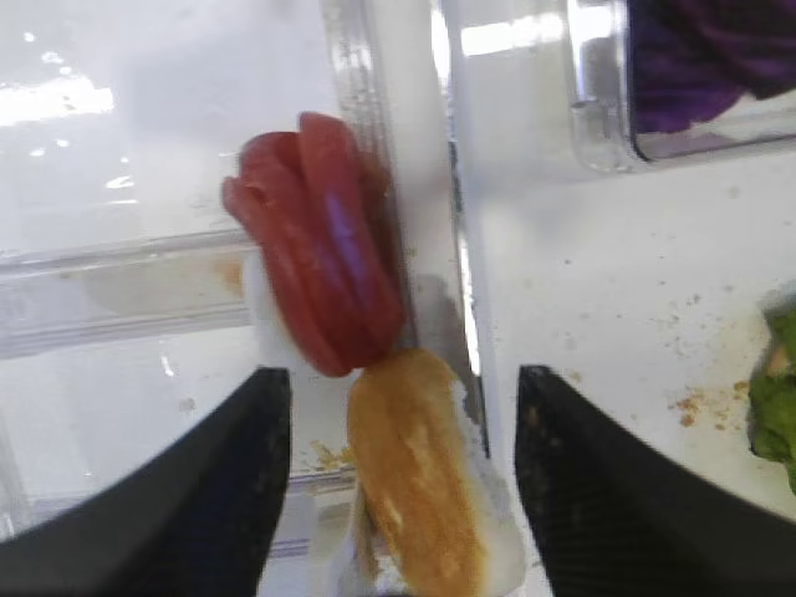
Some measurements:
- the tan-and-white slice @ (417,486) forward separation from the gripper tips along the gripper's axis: 52 mm
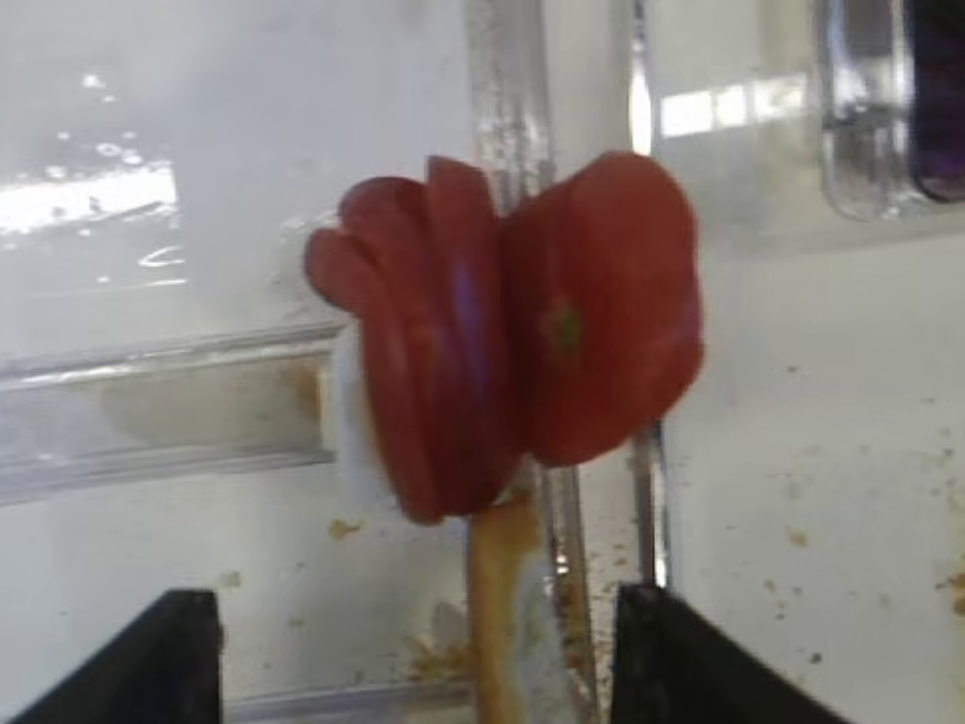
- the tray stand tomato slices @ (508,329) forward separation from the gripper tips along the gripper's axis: 104 mm
